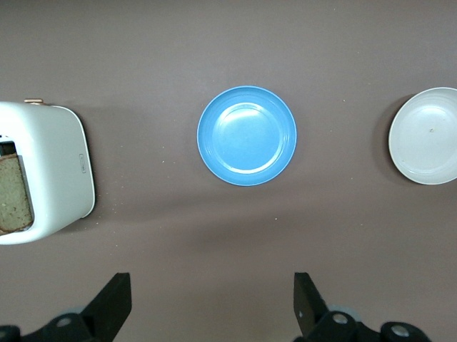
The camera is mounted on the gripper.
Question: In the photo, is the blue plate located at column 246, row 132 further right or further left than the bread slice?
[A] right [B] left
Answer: [A] right

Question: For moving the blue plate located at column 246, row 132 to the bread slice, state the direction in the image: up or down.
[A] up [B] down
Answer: [B] down

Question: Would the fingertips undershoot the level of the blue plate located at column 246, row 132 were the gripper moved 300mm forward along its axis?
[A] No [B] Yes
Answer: [B] Yes

